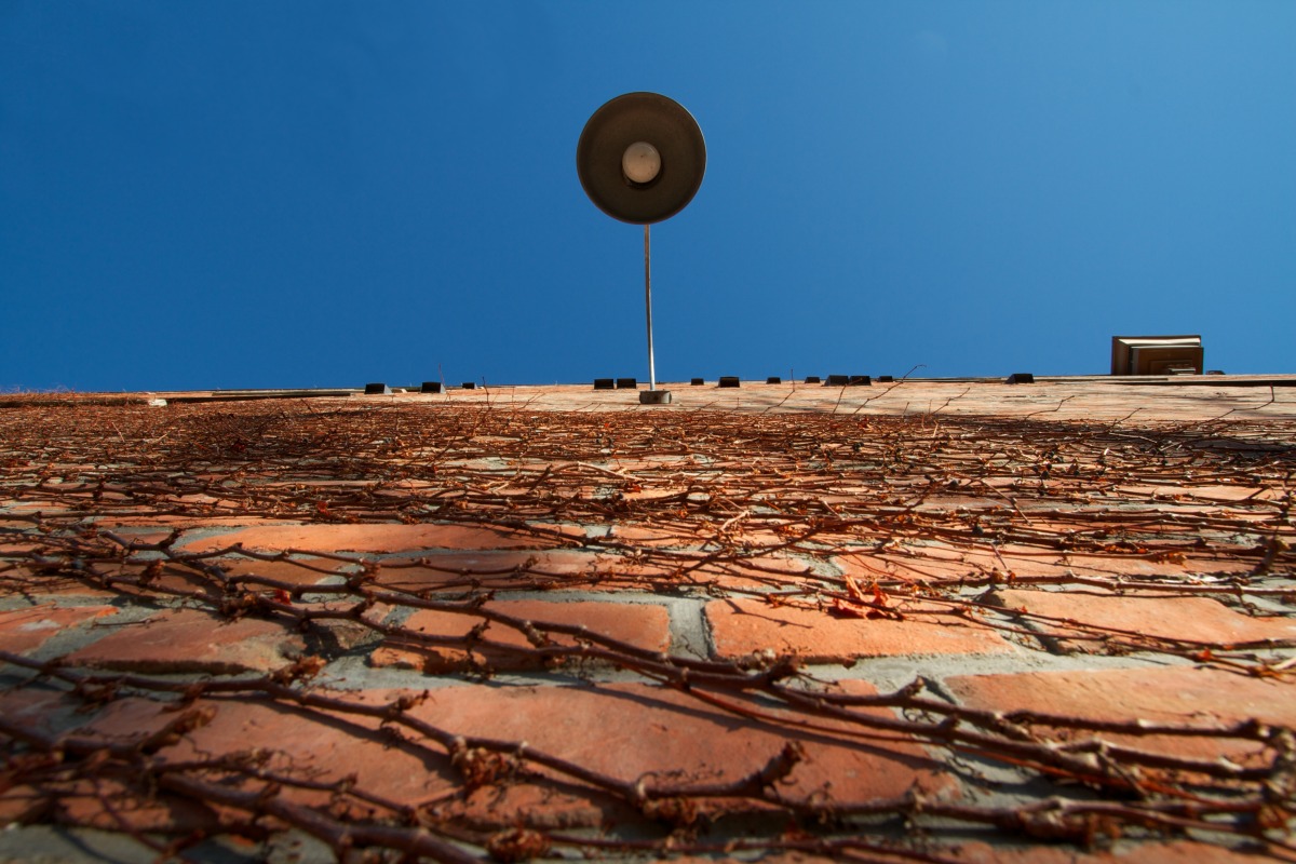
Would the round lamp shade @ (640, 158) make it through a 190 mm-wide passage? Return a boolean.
False
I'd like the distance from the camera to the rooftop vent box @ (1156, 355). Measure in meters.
Roughly 3.85 m.
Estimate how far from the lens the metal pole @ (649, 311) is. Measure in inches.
Roughly 83 in.
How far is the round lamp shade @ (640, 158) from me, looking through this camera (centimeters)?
Roughly 207 cm.
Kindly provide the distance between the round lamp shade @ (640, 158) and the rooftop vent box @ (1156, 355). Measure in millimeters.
Roughly 3132 mm.
